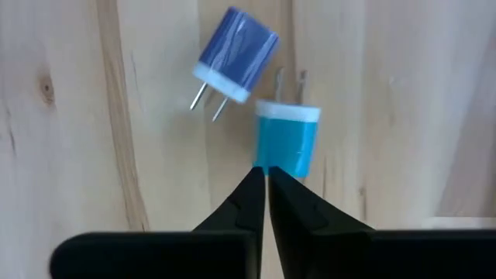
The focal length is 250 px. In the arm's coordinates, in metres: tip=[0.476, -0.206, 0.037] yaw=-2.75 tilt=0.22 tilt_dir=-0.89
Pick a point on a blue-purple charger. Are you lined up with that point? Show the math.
Blue-purple charger: at (235, 56)
Going straight down, the gripper lands at: (268, 157)
Offset right in the picture ≈ -0.016 m
Offset up in the picture ≈ 0.053 m
Picture right, in the arm's axes = (cos(yaw), sin(yaw)) = (cos(-2.75), sin(-2.75)) = (-0.924, -0.382)
Picture up, in the arm's axes = (-sin(yaw), cos(yaw)) = (0.382, -0.924)
Move = offset right * picture right + offset up * picture up = -0.016 * (-0.924, -0.382) + 0.053 * (0.382, -0.924) = (0.035, -0.043) m
New position = tip + move = (0.476, -0.206) + (0.035, -0.043) = (0.511, -0.249) m
Length of the move = sqrt(0.035^2 + (-0.043)^2) = 0.055 m
Lined up (within 0.02 m)? 0.055 >= 0.02, so no
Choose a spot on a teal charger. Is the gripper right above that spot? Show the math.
Teal charger: at (288, 141)
Going straight down, the gripper lands at: (268, 157)
Offset right in the picture ≈ 0.008 m
Offset up in the picture ≈ 0.015 m
Picture right, in the arm's axes = (cos(yaw), sin(yaw)) = (cos(-2.75), sin(-2.75)) = (-0.924, -0.382)
Picture up, in the arm's axes = (-sin(yaw), cos(yaw)) = (0.382, -0.924)
Move = offset right * picture right + offset up * picture up = 0.008 * (-0.924, -0.382) + 0.015 * (0.382, -0.924) = (-0.002, -0.017) m
New position = tip + move = (0.476, -0.206) + (-0.002, -0.017) = (0.474, -0.223) m
Length of the move = sqrt((-0.002)^2 + (-0.017)^2) = 0.017 m
Lined up (within 0.02 m)? 0.017 < 0.02, so yes
